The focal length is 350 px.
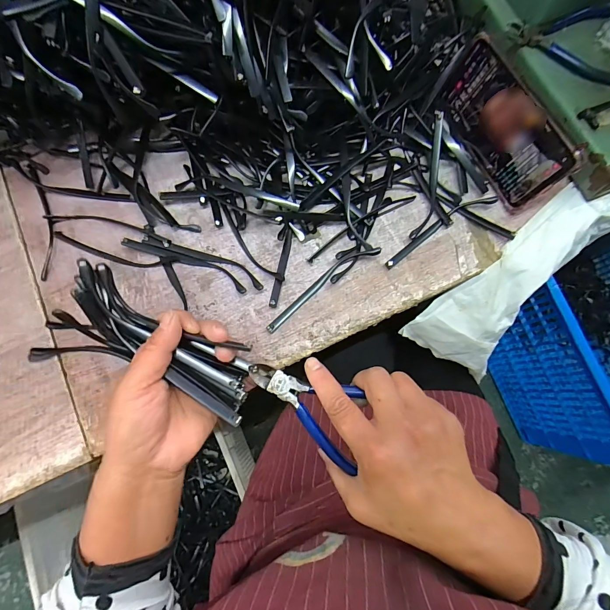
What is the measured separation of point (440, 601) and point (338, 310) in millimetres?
231

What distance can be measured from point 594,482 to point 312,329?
45.89 inches

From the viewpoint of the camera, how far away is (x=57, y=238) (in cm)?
37.1

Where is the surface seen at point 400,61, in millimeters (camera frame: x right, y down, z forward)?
(98, -251, 361)

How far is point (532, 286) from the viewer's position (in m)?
0.38

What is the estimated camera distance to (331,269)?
1.196 ft

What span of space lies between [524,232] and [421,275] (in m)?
0.12

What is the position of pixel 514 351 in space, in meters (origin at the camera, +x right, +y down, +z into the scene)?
(0.559, 0.123, 0.932)

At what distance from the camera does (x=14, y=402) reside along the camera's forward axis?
33.9 centimetres

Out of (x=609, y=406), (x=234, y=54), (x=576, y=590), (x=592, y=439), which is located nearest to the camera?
(x=576, y=590)

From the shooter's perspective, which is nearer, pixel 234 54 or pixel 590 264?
pixel 234 54

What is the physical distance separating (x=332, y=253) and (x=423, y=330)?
144mm

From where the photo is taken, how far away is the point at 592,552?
237 millimetres

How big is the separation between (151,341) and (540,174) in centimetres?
37.7

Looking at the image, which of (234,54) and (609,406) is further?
(609,406)

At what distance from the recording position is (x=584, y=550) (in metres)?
0.24

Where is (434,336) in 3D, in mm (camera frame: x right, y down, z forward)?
(153, 37, 413)

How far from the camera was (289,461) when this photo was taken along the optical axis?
39.6 centimetres

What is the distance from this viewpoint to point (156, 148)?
0.40 metres

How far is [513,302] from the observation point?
391 mm

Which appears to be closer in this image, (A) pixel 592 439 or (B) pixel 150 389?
(B) pixel 150 389

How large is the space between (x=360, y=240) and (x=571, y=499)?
1129mm

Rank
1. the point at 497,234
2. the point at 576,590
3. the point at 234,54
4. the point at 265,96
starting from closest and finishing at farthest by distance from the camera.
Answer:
1. the point at 576,590
2. the point at 234,54
3. the point at 265,96
4. the point at 497,234
